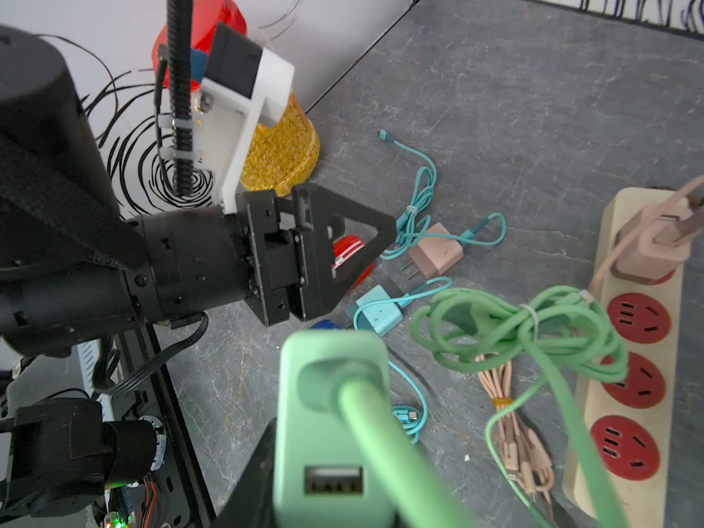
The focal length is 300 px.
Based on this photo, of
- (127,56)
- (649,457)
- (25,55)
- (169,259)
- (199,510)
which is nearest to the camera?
(25,55)

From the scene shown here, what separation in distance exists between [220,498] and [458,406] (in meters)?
0.270

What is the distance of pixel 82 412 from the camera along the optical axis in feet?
0.893

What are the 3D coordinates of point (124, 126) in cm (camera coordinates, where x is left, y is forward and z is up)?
(33.1, 40.7, 18.6)

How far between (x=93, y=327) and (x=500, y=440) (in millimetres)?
305

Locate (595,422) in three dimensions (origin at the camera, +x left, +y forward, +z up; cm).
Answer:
(-17.7, 23.0, -10.8)

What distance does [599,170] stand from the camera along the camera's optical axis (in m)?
0.323

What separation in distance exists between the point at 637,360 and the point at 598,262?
0.285 ft

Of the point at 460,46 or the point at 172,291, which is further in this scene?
the point at 460,46

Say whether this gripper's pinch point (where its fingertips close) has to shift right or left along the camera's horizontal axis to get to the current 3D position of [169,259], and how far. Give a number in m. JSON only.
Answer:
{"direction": "left", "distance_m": 0.086}

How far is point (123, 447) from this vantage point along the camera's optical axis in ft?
0.988

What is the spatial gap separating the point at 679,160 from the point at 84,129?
45.6cm

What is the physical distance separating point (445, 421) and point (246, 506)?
26.3cm

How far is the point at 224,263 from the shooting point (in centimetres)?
15.5

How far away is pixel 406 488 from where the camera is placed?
5.4 centimetres

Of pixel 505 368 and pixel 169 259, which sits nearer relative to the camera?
pixel 169 259

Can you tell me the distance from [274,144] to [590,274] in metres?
0.362

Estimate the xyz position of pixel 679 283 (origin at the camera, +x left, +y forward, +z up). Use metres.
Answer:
(-0.252, 0.246, -0.014)

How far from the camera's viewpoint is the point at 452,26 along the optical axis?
1.526ft

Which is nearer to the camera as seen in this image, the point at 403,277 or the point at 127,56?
the point at 403,277

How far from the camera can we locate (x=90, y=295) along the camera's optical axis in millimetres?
127

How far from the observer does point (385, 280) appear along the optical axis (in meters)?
0.349

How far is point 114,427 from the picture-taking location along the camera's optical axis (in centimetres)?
30.7

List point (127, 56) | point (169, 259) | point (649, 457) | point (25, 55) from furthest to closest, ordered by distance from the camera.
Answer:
point (127, 56) → point (649, 457) → point (169, 259) → point (25, 55)

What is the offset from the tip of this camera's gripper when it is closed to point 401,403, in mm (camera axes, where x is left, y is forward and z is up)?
(-54, 203, -78)

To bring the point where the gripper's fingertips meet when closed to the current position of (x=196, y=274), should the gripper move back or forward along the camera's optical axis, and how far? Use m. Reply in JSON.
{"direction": "forward", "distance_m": 0.054}

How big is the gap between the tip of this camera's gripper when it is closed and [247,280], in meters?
0.099
